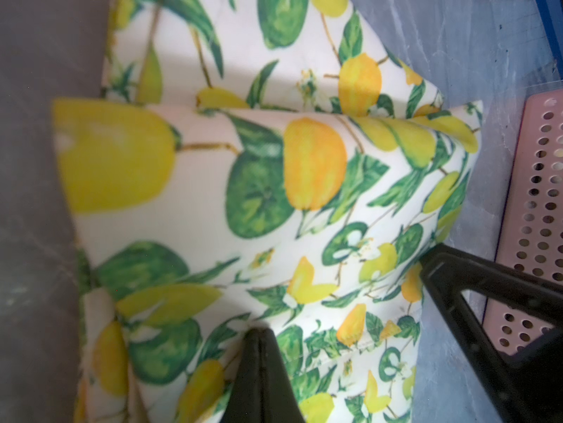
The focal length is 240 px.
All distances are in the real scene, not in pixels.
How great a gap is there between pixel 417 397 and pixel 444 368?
6.1 cm

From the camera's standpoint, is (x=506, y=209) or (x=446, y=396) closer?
(x=446, y=396)

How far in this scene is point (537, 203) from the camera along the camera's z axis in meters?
0.31

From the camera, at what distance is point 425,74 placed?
0.563ft

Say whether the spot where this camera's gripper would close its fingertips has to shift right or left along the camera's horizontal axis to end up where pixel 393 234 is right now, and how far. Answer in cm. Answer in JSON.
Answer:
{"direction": "right", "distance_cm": 5.7}

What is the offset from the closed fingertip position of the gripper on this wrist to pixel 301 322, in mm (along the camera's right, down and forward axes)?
(17, -6, 7)

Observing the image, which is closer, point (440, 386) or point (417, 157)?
point (417, 157)

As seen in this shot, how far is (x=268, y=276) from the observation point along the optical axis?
3.08 inches

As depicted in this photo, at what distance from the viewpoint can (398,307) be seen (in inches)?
5.68

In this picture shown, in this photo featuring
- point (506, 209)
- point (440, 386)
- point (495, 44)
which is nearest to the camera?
point (495, 44)

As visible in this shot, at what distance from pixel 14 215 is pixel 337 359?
5.38 inches

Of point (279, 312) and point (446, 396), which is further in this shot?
point (446, 396)

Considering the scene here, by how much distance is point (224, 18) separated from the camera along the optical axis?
0.06m

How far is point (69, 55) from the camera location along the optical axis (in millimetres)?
57

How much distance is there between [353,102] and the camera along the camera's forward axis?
0.10 metres

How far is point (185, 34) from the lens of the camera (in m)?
0.06

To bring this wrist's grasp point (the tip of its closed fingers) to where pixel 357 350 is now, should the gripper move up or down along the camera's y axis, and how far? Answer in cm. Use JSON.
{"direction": "down", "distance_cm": 2.0}

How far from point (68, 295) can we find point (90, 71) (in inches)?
2.35

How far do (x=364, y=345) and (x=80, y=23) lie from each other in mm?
169

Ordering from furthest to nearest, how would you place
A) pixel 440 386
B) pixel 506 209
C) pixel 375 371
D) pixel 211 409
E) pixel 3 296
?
1. pixel 506 209
2. pixel 440 386
3. pixel 375 371
4. pixel 211 409
5. pixel 3 296

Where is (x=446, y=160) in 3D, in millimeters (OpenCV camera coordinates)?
(68, -20, 104)

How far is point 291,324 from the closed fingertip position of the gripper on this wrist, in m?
0.01

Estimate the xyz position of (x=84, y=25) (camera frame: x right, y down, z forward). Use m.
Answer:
(-0.053, -0.047, 0.058)

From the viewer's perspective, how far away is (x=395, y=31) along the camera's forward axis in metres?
0.14

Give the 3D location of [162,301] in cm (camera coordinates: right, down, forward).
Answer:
(-3.2, 2.2, 6.0)

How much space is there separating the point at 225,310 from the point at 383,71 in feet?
0.36
